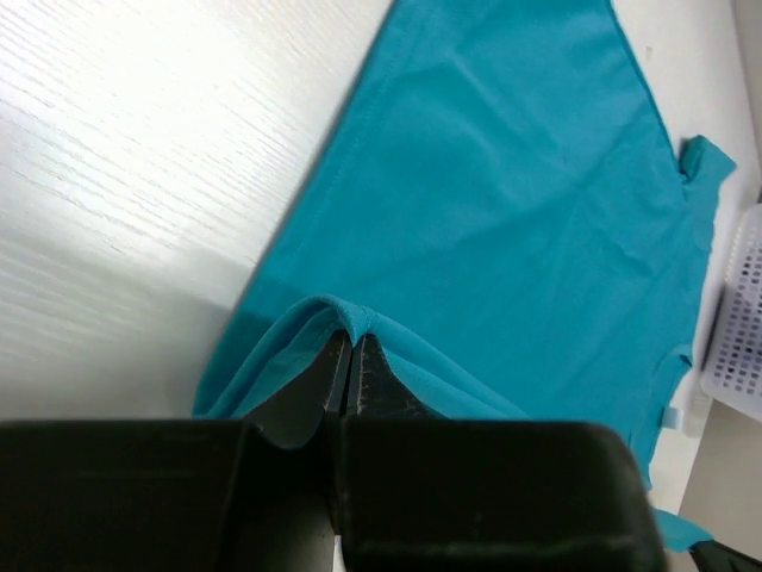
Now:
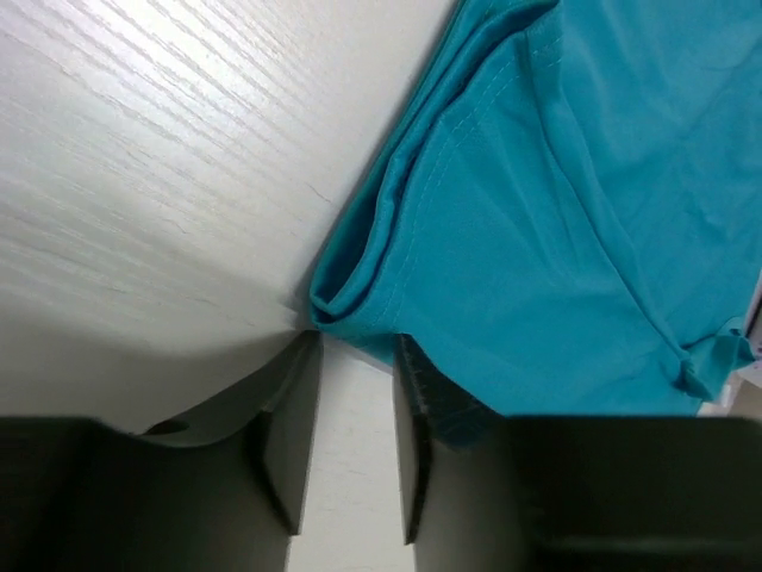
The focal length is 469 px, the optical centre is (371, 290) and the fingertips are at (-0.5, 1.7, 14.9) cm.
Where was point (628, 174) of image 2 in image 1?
[531, 219]
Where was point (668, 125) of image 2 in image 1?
[564, 177]
